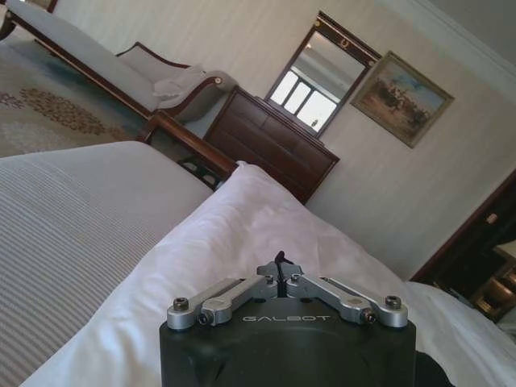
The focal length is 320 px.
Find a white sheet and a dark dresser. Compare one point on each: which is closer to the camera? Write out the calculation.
White sheet: pixel (251, 219), depth ≈ 91.5 cm
Dark dresser: pixel (250, 131), depth ≈ 292.1 cm
Depths: 91.5 < 292.1
Closer to the camera: white sheet
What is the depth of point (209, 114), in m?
3.31
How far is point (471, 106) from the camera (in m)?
3.13
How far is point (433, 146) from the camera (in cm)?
325.4
